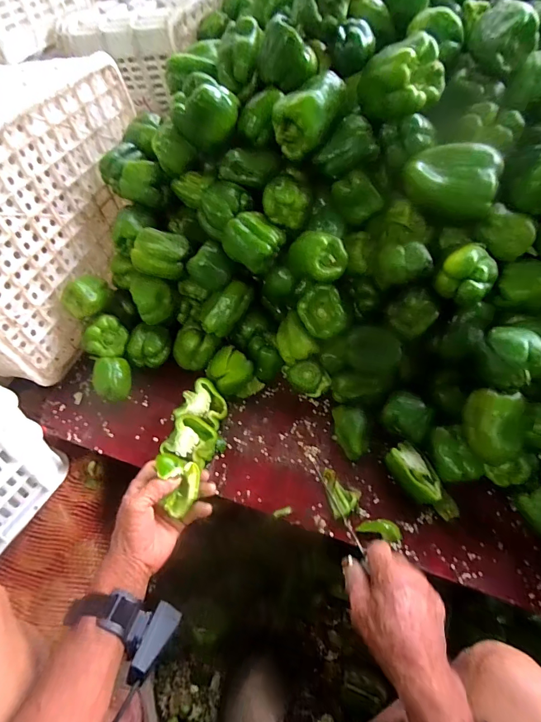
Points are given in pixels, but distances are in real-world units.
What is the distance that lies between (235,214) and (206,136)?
12.2 centimetres

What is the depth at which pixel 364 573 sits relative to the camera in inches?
16.13

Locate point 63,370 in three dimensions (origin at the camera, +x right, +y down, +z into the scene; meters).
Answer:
(-0.351, 0.016, 0.644)

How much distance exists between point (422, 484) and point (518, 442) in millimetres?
135

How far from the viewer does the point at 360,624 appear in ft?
1.21

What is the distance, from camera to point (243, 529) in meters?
0.73

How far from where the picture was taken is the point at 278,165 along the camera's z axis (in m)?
0.60

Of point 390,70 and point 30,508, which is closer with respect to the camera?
point 390,70

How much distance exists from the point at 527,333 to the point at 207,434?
456 millimetres

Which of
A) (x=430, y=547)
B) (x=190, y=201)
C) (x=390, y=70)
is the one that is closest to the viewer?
(x=390, y=70)

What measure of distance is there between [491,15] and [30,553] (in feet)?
3.26

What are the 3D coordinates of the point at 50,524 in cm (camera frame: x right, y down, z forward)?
(-34.4, 25.4, 59.0)

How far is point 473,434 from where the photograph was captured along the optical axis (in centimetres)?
51.0

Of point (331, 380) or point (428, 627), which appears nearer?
point (428, 627)

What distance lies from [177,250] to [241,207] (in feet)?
0.38

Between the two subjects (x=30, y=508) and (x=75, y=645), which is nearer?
(x=75, y=645)

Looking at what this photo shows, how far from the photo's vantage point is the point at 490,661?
402 mm

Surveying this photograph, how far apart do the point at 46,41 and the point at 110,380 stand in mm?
785

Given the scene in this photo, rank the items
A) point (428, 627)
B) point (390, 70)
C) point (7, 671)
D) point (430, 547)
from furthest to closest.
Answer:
1. point (430, 547)
2. point (390, 70)
3. point (428, 627)
4. point (7, 671)

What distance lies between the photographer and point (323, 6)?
503 mm

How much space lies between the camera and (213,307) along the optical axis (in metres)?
0.60

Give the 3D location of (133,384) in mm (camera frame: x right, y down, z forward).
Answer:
(-230, 39, 636)

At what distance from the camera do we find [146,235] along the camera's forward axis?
22.51 inches
